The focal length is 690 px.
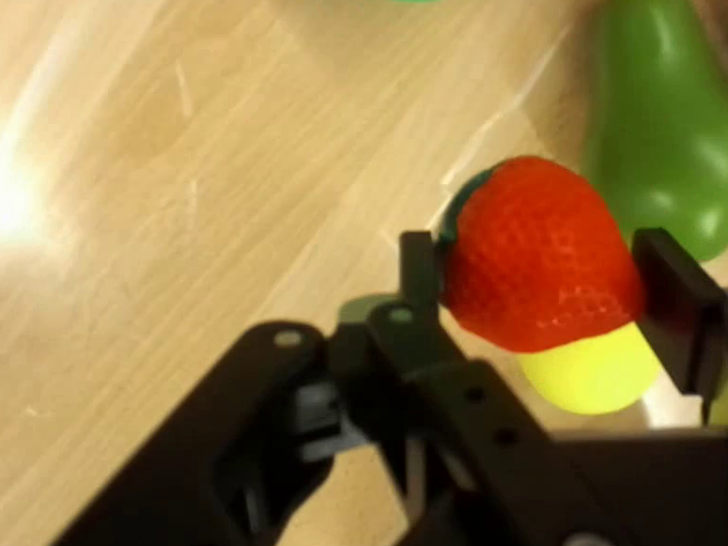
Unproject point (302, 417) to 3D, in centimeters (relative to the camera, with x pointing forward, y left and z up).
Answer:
(11.4, 1.0, -2.3)

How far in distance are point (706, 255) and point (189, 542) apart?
0.199 metres

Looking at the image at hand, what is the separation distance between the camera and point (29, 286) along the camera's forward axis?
0.274 m

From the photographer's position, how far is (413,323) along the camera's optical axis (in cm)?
12.2

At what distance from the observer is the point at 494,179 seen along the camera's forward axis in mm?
158

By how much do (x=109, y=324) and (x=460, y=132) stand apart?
0.514ft

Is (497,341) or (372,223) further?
(372,223)

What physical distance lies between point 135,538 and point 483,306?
0.087 metres

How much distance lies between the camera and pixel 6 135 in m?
0.245

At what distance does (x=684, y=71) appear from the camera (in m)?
0.210

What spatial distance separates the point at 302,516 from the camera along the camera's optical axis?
13.81 inches

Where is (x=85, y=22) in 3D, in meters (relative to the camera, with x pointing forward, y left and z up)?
(0.228, 0.088, 0.080)

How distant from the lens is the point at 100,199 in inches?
10.18

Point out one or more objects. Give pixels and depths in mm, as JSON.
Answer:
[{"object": "green pear", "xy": [673, 140], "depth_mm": 207}]

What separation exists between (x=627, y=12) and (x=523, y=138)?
0.198 feet

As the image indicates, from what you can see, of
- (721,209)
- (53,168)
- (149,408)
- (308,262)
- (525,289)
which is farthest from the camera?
(149,408)

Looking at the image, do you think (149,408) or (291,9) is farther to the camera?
(149,408)

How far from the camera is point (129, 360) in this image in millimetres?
294
